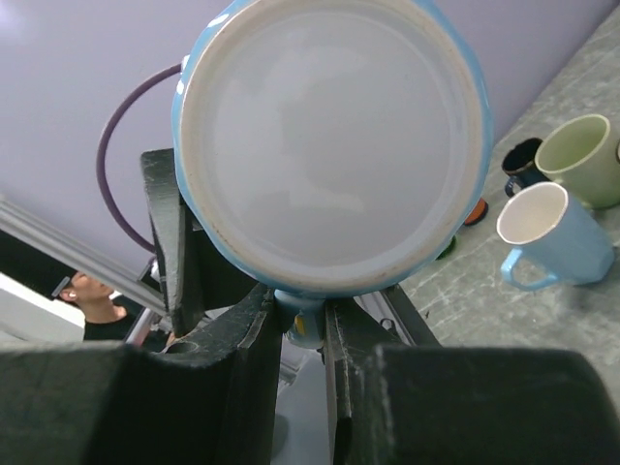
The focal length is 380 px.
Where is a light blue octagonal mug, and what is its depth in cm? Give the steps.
Location: (332, 128)
Opposite edges: (175, 156), (489, 156)
Apparent size = 489 - 175 = 314 px
Actual size ~ 7.4 cm
Depth = focal length * actual size / apparent size = 380 * 7.4 / 314 = 9.0 cm
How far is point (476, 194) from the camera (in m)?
0.09
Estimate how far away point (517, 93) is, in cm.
76.4
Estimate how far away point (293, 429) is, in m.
0.75
